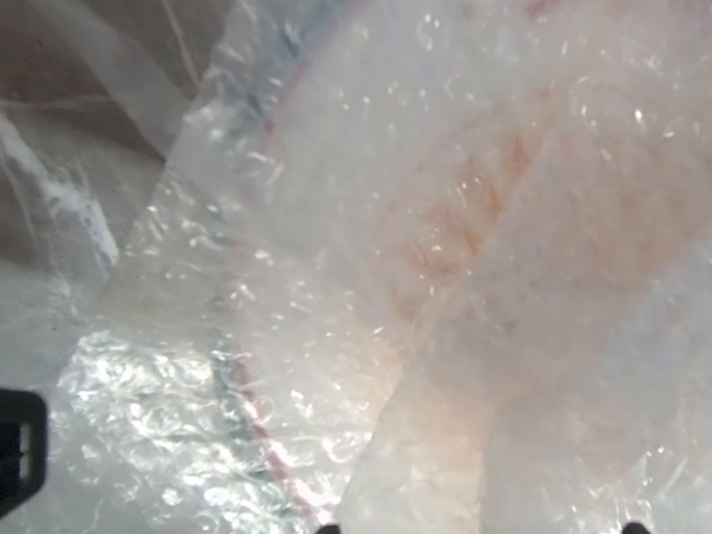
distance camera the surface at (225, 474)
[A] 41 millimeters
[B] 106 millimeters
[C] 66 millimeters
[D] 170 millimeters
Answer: [D]
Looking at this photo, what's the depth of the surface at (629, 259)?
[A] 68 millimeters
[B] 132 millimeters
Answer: [B]
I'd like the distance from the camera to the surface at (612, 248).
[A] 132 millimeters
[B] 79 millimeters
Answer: [A]
